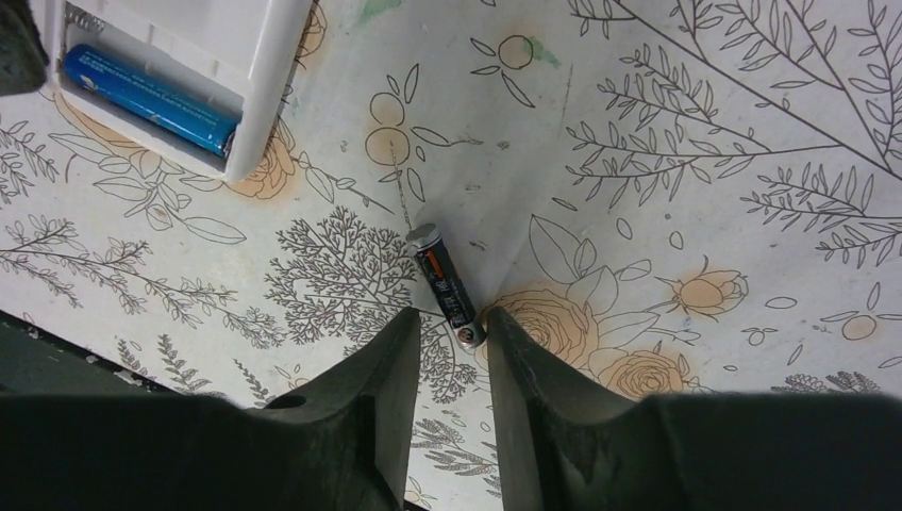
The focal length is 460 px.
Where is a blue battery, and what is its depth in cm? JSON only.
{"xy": [95, 69], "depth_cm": 11.5}
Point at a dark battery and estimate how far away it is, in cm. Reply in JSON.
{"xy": [423, 238], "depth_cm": 13.6}
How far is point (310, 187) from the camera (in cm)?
13.7
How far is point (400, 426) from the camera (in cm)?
10.0
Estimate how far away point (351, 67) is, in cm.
11.9
